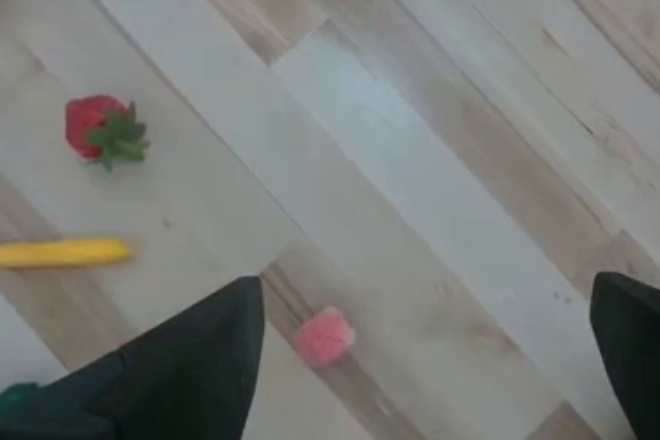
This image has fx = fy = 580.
Determine whether the gripper fingers lie to the left or right of the leafy red strawberry located at 107,132 in image coordinates.
Answer: right
Which way in the image, up or down, should the robot move the leafy red strawberry located at 107,132 to put it at the pink fruit located at 323,341?
Answer: down
would sliding the pink fruit located at 323,341 to the right take it further from the gripper?
Answer: no
